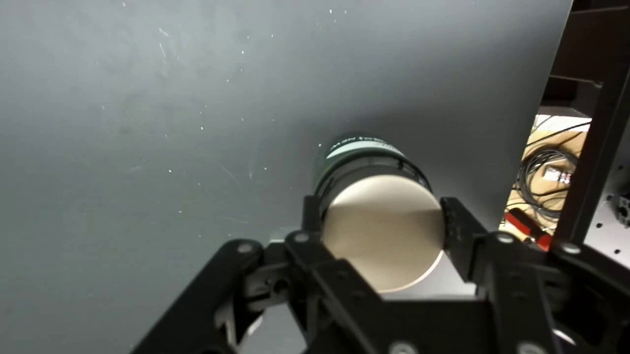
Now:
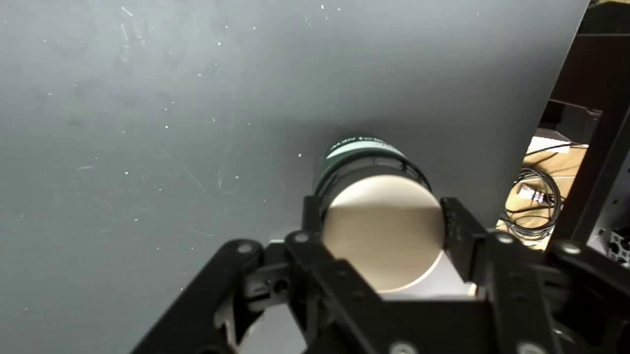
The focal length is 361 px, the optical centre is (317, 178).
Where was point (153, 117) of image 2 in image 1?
[190, 121]
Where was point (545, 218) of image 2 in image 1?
hidden
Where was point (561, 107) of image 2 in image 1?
[575, 83]
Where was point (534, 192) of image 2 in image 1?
[560, 174]
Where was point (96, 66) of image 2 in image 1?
[140, 80]
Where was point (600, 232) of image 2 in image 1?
[608, 197]
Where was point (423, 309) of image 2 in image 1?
on the gripper
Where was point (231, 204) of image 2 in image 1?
[261, 194]
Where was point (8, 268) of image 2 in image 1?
[75, 261]
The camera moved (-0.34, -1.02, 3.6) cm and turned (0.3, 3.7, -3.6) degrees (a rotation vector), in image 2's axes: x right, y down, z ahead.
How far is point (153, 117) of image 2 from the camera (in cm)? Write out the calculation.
In image 1: (190, 121)
Lens distortion: small
With the camera's turn undone = (190, 121) rotated by (-0.3, -3.7, 3.6) degrees = (167, 113)
Parallax in x = 167 - 153 = 14 px
Pixels from centre = 167 - 317 = -150 px
Depth = (focal length * move right - pixels from centre * move ahead) / parallax = (361 * (-0.34) - (-150) * 3.6) / 14 = (-122.74 - (-540)) / 14 = 417.26 / 14 = 29.8 cm
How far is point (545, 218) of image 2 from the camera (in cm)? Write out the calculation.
In image 1: hidden, so can't triangulate
Estimated depth ≈ 131.1 cm
